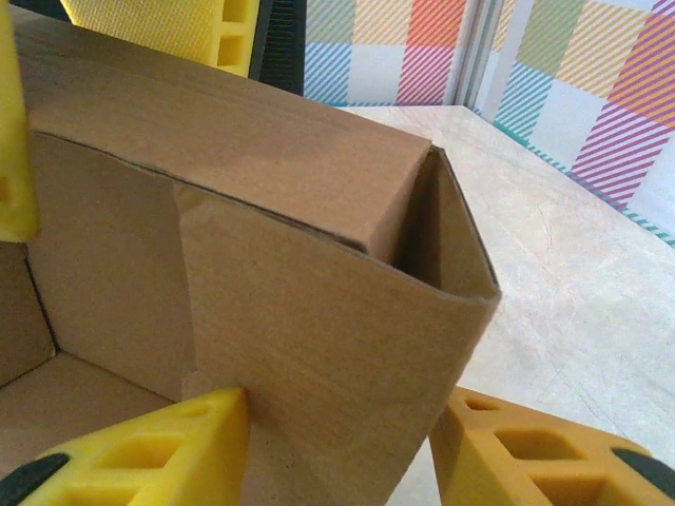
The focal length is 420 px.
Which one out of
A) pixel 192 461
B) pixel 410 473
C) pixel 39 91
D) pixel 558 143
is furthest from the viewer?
pixel 558 143

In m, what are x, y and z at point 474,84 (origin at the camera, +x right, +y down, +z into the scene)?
(0.233, -0.280, 0.678)

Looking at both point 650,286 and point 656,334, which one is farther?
point 650,286

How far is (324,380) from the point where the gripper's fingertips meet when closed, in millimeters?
22

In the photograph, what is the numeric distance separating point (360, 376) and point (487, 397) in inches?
1.17

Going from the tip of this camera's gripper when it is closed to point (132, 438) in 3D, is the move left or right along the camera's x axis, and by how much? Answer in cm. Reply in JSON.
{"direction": "left", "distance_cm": 3.6}

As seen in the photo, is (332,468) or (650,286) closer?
(332,468)

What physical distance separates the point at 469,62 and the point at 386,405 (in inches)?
27.97

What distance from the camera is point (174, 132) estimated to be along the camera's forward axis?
7.7 cm

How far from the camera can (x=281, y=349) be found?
0.08 m

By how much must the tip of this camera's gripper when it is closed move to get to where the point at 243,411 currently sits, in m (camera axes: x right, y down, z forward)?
(-0.020, -0.002, -0.006)

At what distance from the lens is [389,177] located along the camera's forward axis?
7.4 centimetres

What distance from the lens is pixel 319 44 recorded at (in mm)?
603

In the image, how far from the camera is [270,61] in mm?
407

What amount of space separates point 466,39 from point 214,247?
2.325 ft

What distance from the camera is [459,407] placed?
7.8cm

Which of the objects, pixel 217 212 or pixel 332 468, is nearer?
pixel 217 212

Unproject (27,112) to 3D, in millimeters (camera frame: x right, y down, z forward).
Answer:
(-57, -27, 77)

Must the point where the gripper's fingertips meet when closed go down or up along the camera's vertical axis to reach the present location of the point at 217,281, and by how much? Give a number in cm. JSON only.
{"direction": "up", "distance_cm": 3.0}

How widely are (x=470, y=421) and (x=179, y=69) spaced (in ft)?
0.32

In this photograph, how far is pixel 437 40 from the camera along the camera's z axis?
2.119 feet

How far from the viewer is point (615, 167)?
46.1 cm

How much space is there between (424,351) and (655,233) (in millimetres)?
484

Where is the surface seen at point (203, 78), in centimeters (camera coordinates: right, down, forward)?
(-2.9, -4.0, 9.4)

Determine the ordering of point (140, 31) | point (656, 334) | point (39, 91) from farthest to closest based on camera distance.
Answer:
point (656, 334)
point (140, 31)
point (39, 91)

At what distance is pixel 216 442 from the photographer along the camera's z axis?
70mm

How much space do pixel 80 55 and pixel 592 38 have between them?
0.56 meters
